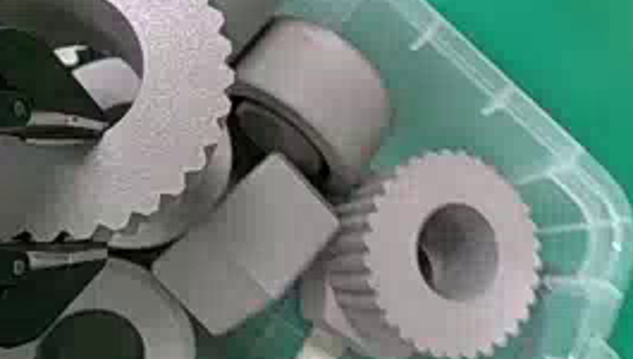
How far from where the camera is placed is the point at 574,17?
0.481 m

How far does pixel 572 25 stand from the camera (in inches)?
18.84

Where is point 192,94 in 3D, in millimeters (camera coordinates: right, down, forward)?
(-36, -25, 151)

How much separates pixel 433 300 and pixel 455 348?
0.026 metres

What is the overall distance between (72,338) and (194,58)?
0.207 metres

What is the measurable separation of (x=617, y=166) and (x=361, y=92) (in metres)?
0.318

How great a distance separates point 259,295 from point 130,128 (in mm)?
117

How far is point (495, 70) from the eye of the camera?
242mm

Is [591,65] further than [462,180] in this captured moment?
Yes

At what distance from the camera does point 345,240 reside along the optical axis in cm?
26.6

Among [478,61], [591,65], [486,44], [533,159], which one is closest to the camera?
[478,61]

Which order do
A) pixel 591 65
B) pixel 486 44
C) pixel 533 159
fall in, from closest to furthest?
pixel 533 159, pixel 486 44, pixel 591 65

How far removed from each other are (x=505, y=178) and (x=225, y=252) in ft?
0.513

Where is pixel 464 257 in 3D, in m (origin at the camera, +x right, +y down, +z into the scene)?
(0.084, 0.044, 0.293)

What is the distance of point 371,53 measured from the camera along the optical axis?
0.872 feet

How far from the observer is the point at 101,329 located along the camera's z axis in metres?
0.290

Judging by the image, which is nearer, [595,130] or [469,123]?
[469,123]

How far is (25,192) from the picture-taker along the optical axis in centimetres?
13.7

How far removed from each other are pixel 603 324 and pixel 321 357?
167 millimetres

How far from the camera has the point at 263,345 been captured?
322mm

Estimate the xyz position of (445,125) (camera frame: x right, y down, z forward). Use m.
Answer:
(0.069, -0.029, 0.277)

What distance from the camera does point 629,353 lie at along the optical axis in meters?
0.424

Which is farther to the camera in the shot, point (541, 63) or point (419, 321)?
point (541, 63)
